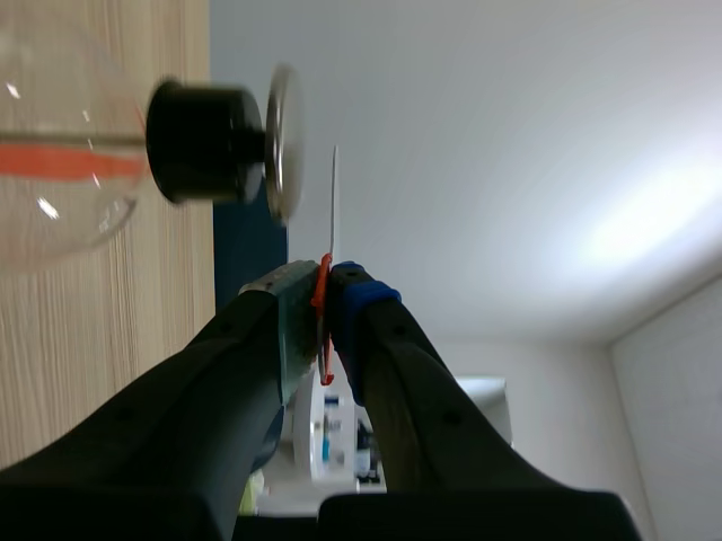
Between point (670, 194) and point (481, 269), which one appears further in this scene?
point (481, 269)

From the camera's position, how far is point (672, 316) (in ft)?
7.982

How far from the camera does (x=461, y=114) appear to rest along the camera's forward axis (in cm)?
133.7

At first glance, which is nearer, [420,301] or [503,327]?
[420,301]

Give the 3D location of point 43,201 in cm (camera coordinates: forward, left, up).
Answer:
(24.3, 18.1, 3.7)

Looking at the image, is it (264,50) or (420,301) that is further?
(420,301)

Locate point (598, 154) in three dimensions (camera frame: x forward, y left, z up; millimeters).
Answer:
(1469, -775, 381)

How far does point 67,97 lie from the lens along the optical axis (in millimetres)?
259

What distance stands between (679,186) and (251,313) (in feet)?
6.290

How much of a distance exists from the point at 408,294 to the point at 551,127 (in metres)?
1.221

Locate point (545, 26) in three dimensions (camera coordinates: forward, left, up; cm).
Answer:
(109.7, -44.7, 60.8)

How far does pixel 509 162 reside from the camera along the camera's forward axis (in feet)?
4.950

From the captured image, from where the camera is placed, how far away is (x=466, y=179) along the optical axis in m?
1.587

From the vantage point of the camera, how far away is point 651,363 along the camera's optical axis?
258.9 cm

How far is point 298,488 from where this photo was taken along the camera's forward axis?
248.4 centimetres

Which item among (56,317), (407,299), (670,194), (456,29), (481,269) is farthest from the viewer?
(407,299)

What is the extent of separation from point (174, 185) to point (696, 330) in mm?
2806

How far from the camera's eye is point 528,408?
2.834 meters

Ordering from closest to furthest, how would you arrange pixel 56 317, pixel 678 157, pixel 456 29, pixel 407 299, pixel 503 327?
pixel 56 317 < pixel 456 29 < pixel 678 157 < pixel 407 299 < pixel 503 327

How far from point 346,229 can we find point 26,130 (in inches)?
64.67

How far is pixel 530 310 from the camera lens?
2522mm

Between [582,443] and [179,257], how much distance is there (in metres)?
2.971

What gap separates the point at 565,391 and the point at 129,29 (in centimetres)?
310.5
